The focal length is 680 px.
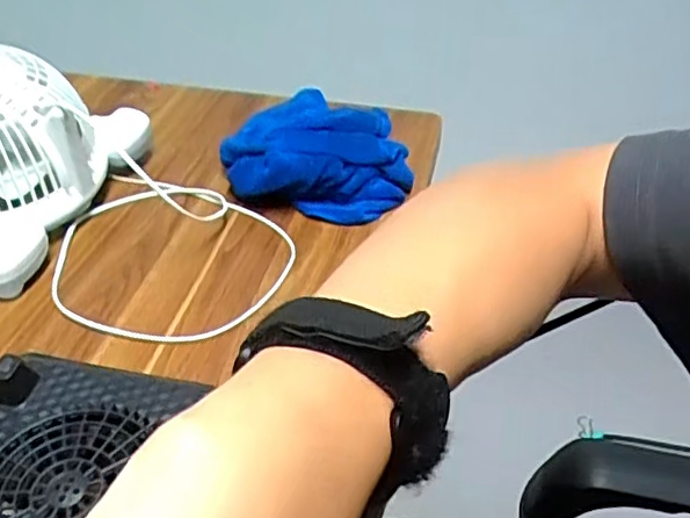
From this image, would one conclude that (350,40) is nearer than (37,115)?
No

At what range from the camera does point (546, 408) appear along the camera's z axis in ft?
2.117

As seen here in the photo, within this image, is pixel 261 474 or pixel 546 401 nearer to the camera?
pixel 261 474

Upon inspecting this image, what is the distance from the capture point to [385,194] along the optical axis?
681mm

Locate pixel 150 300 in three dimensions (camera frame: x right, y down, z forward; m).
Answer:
(-0.172, 0.036, 0.599)

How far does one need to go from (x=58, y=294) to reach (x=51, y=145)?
0.457 ft

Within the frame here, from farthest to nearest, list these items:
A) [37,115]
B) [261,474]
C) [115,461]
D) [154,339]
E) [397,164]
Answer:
[397,164] > [37,115] > [154,339] > [115,461] > [261,474]

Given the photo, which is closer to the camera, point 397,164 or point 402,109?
point 397,164

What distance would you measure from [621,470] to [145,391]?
379mm

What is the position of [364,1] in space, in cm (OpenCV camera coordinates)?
(1.7, -22.1, 58.6)

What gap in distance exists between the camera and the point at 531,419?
651 millimetres

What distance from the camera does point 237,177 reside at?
68.1 cm

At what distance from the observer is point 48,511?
1.268 feet

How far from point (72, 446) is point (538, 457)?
0.443 meters

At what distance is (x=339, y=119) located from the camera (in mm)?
670

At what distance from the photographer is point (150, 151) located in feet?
2.560

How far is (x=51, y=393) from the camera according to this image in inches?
18.31

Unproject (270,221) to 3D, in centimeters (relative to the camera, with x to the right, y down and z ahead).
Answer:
(-7.5, -3.8, 68.6)

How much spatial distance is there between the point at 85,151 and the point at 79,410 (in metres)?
0.303

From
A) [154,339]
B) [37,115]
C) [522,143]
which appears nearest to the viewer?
[154,339]

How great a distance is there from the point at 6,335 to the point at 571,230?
18.39 inches

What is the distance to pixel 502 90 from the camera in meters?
0.659

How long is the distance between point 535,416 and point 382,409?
498 mm
